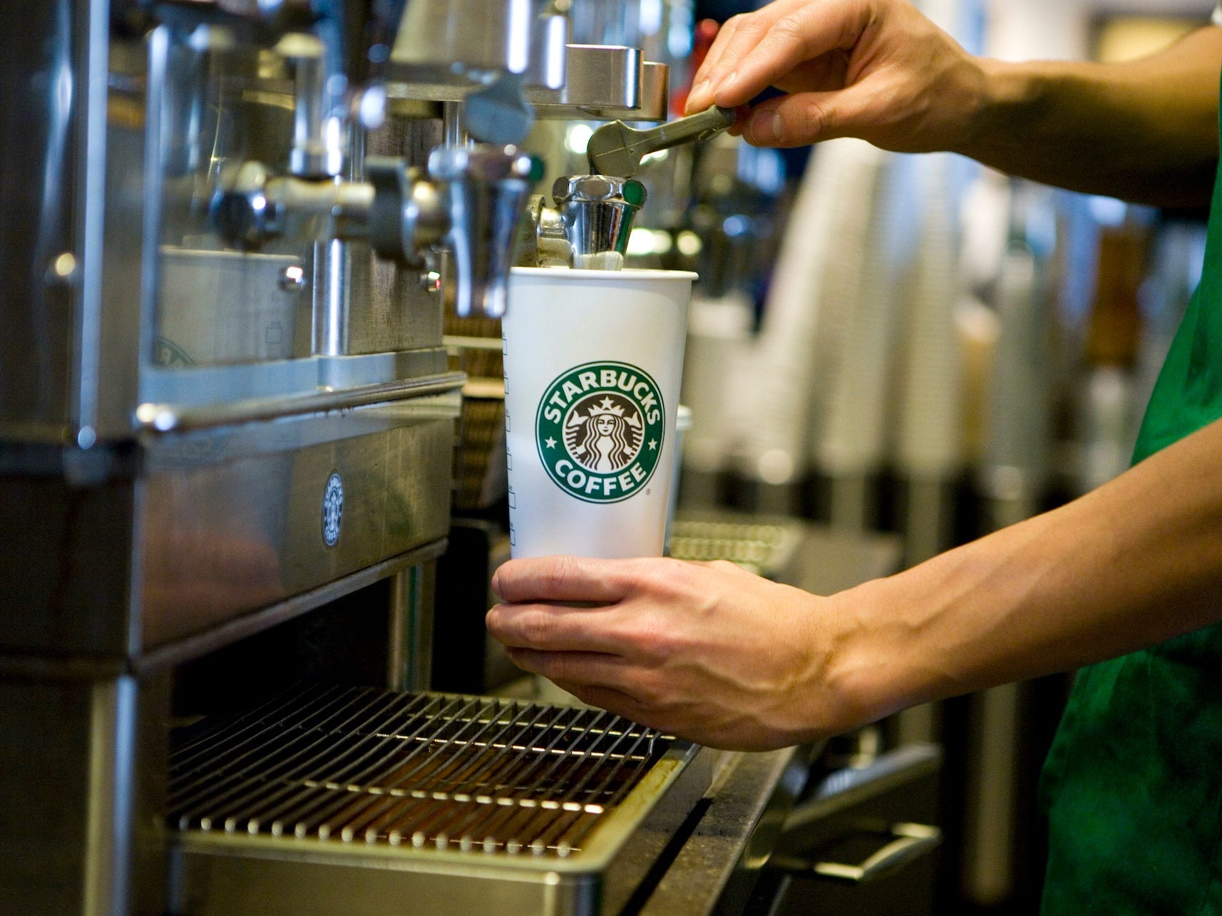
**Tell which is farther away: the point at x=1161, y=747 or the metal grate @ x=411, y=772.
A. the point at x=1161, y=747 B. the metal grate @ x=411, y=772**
A

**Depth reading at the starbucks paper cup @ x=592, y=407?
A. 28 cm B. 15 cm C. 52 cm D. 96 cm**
D

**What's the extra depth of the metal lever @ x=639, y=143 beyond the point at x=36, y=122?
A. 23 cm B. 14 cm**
A

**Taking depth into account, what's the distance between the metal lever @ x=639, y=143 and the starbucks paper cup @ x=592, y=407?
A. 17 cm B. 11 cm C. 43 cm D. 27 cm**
A

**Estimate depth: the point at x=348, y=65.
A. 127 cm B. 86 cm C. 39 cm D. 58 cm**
B

